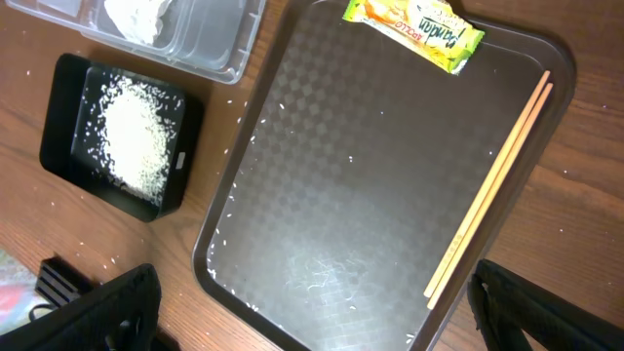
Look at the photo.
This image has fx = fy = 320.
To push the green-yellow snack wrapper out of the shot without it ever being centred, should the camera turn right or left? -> left
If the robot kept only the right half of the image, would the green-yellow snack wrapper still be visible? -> yes
